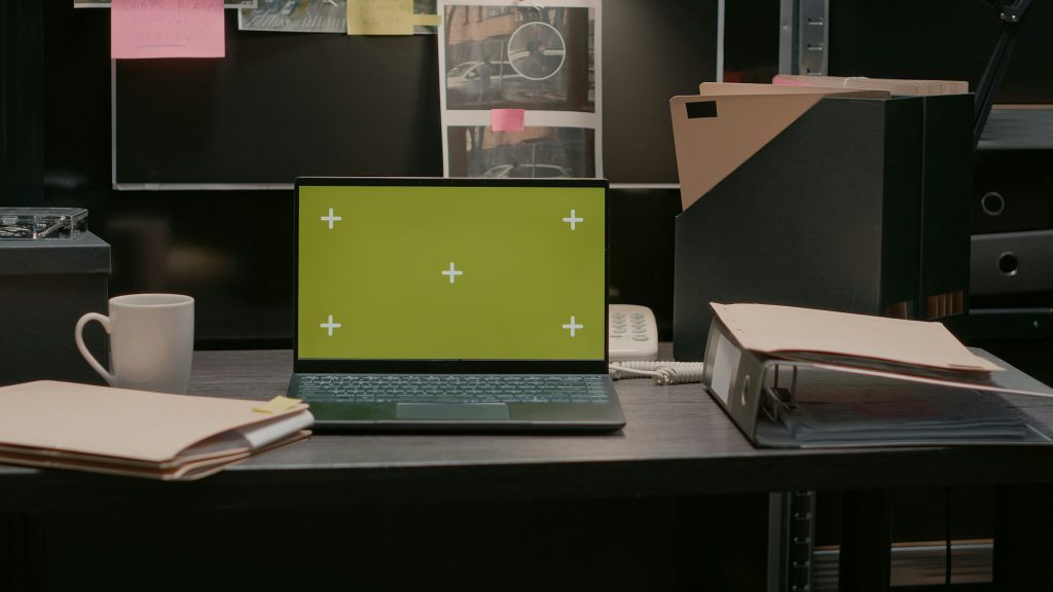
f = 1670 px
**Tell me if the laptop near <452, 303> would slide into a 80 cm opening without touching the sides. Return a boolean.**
True

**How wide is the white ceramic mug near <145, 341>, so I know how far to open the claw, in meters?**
Close to 0.119 m.

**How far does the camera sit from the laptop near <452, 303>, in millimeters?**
1765 mm from the camera.

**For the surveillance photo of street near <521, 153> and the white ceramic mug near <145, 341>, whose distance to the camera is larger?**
The surveillance photo of street is further.

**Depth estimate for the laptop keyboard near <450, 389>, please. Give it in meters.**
About 1.700 m.

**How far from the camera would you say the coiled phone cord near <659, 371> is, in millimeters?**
It's roughly 1800 mm from the lens.

